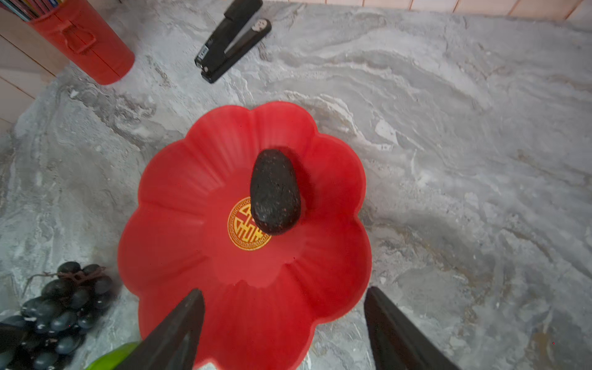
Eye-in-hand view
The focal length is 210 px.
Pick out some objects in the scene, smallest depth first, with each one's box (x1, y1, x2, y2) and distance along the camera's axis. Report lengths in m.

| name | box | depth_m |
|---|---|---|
| black grape bunch | [0, 261, 116, 370] | 0.203 |
| red flower-shaped plate | [118, 102, 372, 370] | 0.255 |
| red pencil cup | [27, 0, 135, 85] | 0.329 |
| black stapler | [195, 0, 271, 84] | 0.334 |

